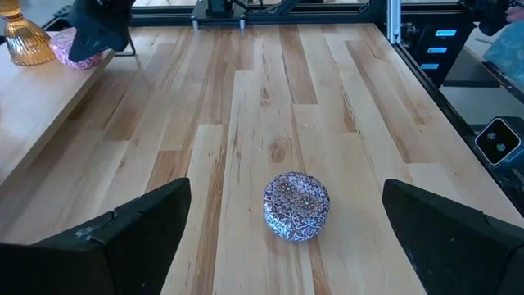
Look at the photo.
Width-wise, the lilac round holder comes in at 0.06 meters.
